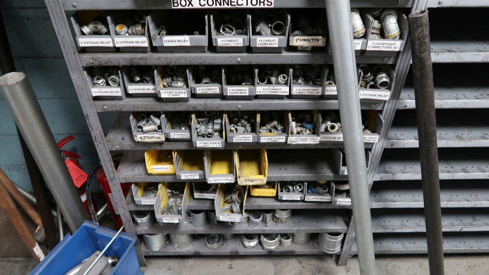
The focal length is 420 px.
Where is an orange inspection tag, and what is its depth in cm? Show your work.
Pixel: (76, 173)
Endpoints: (66, 159), (82, 183)
Size in pixels = sqrt((82 - 66)**2 + (183 - 159)**2) = 29 px
Actual size ~ 15.1 cm
Depth = focal length * actual size / size in pixels = 420 * 15.1 / 29 = 218.7 cm
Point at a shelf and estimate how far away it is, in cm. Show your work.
Pixel: (220, 58)
Endpoints: (80, 58), (393, 58)
Size in pixels = 393 - 80 = 313 px
Actual size ~ 110.2 cm
Depth = focal length * actual size / size in pixels = 420 * 110.2 / 313 = 147.9 cm
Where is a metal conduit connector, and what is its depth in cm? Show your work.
Pixel: (390, 24)
Endpoints: (387, 9), (393, 38)
Size in pixels = sqrt((393 - 387)**2 + (38 - 9)**2) = 30 px
Actual size ~ 10.2 cm
Depth = focal length * actual size / size in pixels = 420 * 10.2 / 30 = 142.8 cm
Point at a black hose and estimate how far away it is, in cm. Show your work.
Pixel: (89, 194)
Endpoints: (92, 168), (92, 221)
Size in pixels = 221 - 168 = 53 px
Actual size ~ 27.4 cm
Depth = focal length * actual size / size in pixels = 420 * 27.4 / 53 = 217.1 cm
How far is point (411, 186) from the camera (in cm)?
203.1
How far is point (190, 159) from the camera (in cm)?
193.4
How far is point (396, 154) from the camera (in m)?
1.961
